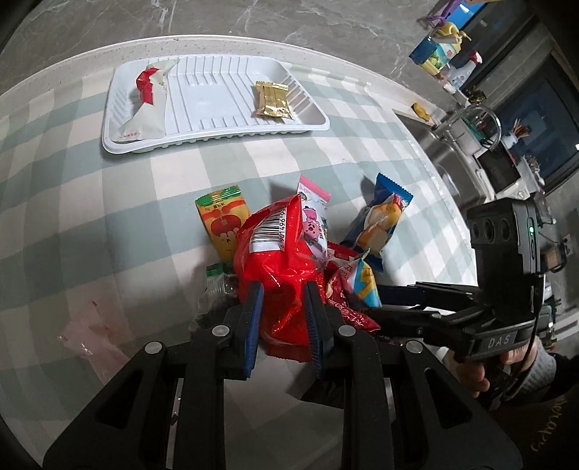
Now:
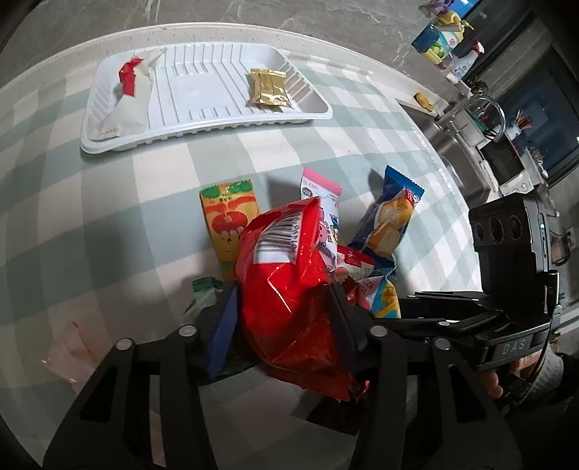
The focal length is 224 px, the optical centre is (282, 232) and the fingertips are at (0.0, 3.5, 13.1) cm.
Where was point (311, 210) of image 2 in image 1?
[294, 206]
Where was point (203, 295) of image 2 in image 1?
[214, 277]
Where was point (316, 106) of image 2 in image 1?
[315, 117]
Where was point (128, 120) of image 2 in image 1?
[149, 126]
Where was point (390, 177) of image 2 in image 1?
[381, 183]
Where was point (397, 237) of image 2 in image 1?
[385, 237]
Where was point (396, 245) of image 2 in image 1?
[384, 244]
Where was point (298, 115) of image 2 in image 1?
[298, 126]
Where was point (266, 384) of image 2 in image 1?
[263, 363]
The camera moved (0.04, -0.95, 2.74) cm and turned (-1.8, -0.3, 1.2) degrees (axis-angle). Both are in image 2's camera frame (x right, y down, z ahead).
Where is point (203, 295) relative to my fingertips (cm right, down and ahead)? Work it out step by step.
Match in image 1: (214, 277)
Lens distortion: small
Without the rotation = (214, 277) rotated by (1.8, 0.3, -1.2) degrees = (217, 271)
Disparity in y = 271 − 295 = -24 px
Pixels from centre = 271 − 232 = 39 px
Depth = (focal length × move down − pixels from centre × move ahead) / disparity = (224 × (-0.95) − 39 × 2.74) / (-24) = (-212.8 − 106.86) / (-24) = -319.66 / (-24) = 13.3 cm
Right of the camera ≈ -5.1 cm
Down from the camera ≈ 4.1 cm
Offset = (right, down, depth) − fingertips = (-5.1, 4.1, 13.3) − (0.0, 3.5, 13.1) = (-5.1, 0.6, 0.2) cm
If I closed now, would that point be between the fingertips? no
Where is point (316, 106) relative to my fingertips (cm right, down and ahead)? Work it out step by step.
Match in image 1: (315, 117)
Lens distortion: too large to triangulate
Estimated depth ≈ 25.4 cm
Right of the camera ≈ 4.4 cm
Down from the camera ≈ -16.3 cm
Offset = (right, down, depth) − fingertips = (4.4, -16.3, 25.4) − (0.0, 3.5, 13.1) = (4.4, -19.8, 12.3) cm
If I closed now, would that point be between the fingertips? no
